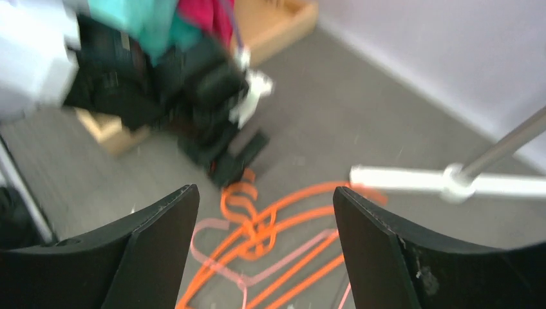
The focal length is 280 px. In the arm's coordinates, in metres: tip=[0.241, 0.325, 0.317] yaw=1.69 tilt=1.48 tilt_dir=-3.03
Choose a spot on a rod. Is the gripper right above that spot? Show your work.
Rod: at (531, 128)
Where the gripper would land: (258, 289)
Gap right in the picture: about 0.331 m
Gap up in the picture: about 0.150 m
Picture right, in the arm's axes = (cos(yaw), sin(yaw)) = (cos(1.69), sin(1.69)) = (-0.119, 0.993)
Picture up, in the arm's axes = (-sin(yaw), cos(yaw)) = (-0.993, -0.119)
Move = gap right * picture right + gap up * picture up = 0.331 * (-0.119, 0.993) + 0.150 * (-0.993, -0.119) = (-0.188, 0.311) m
Target = tip + move = (0.241, 0.325) + (-0.188, 0.311) = (0.053, 0.636) m
Length of the move = sqrt((-0.188)^2 + 0.311^2) = 0.363 m
Lined up (within 0.02 m)? 0.363 >= 0.02, so no
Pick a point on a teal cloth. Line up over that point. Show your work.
Teal cloth: at (147, 18)
Where the gripper would land: (258, 289)
Gap right in the picture: about -0.128 m
Gap up in the picture: about 0.227 m
Picture right, in the arm's axes = (cos(yaw), sin(yaw)) = (cos(1.69), sin(1.69)) = (-0.119, 0.993)
Picture up, in the arm's axes = (-sin(yaw), cos(yaw)) = (-0.993, -0.119)
Move = gap right * picture right + gap up * picture up = -0.128 * (-0.119, 0.993) + 0.227 * (-0.993, -0.119) = (-0.210, -0.154) m
Target = tip + move = (0.241, 0.325) + (-0.210, -0.154) = (0.031, 0.171) m
Length of the move = sqrt((-0.210)^2 + (-0.154)^2) = 0.260 m
Lined up to begin with (within 0.02 m)? 0.260 >= 0.02, so no
